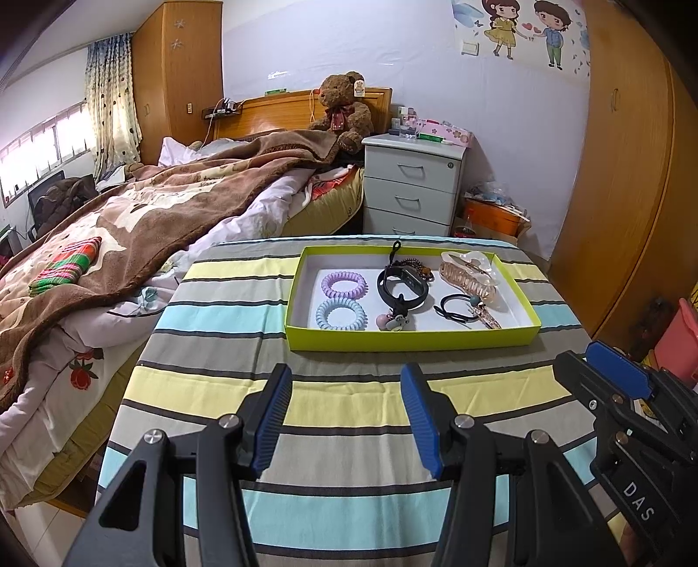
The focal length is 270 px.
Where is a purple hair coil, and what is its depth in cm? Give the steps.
Pixel: (340, 276)
Opposite edges: (321, 283), (367, 286)
Size in the image = √((367 − 321)² + (286 − 283)²) = 46 px
True size ≈ 5.6 cm
Distance = focal length × true size ÷ size in the image = 270 × 5.6 ÷ 46 = 32.9 cm
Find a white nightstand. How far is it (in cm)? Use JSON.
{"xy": [413, 178], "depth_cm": 96.0}
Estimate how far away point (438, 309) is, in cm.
30.2
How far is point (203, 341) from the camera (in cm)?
26.9
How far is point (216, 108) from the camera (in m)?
1.50
